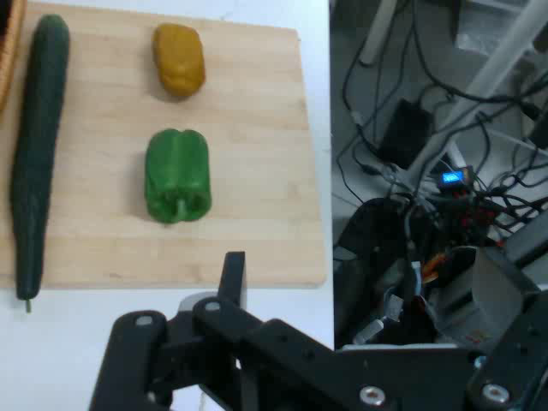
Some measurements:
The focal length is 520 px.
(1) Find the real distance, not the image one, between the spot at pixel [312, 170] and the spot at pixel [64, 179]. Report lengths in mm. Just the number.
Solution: 265
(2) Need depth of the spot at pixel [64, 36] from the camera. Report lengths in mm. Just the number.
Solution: 575
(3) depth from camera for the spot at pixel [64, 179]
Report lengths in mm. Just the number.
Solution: 525
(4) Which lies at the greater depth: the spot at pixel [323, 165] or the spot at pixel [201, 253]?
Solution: spot at pixel [323, 165]
